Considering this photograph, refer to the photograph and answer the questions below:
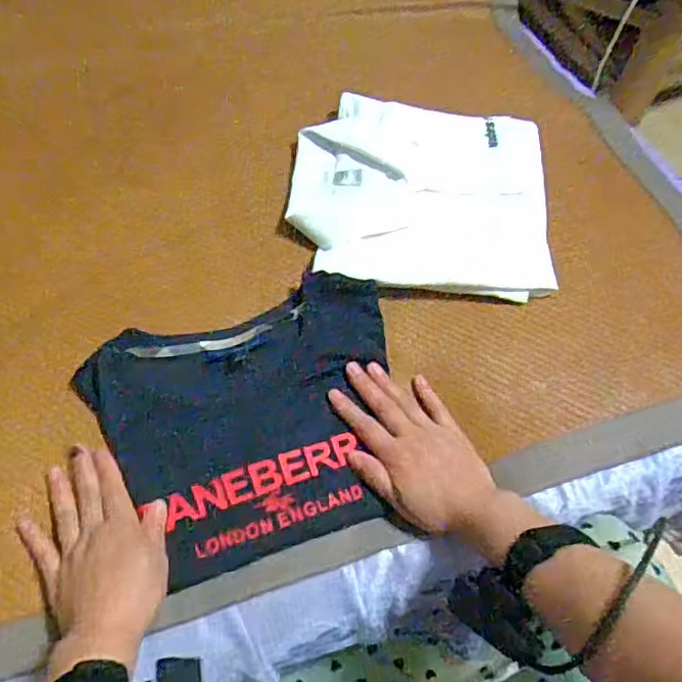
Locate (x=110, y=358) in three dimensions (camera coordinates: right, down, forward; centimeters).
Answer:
(-20.5, 1.6, 56.2)

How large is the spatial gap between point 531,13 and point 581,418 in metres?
0.994

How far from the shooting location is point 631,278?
617mm

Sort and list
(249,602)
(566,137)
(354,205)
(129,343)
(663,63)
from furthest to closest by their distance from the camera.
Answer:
1. (663,63)
2. (566,137)
3. (354,205)
4. (129,343)
5. (249,602)

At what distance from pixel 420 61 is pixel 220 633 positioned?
679 millimetres

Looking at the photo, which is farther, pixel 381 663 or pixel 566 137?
pixel 566 137

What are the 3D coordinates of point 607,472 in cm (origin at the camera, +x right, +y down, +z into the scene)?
(23.3, 11.5, 55.1)

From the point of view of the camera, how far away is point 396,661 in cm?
60.7

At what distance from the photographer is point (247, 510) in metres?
0.508

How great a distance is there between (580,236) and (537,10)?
0.796 meters

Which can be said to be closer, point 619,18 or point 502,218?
point 502,218

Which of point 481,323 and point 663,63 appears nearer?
point 481,323

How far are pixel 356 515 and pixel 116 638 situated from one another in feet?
0.649

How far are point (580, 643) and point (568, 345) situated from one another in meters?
0.284

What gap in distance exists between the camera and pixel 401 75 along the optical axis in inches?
30.78

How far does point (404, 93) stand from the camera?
771 millimetres

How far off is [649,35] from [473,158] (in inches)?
25.89

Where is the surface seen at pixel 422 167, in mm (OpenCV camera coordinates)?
(84, -180, 655)

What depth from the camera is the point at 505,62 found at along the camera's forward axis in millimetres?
781

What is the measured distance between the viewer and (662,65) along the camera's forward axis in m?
1.104

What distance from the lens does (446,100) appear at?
75.8 centimetres

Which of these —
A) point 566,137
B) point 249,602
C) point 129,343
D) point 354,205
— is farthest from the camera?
point 566,137

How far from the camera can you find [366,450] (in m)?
0.539
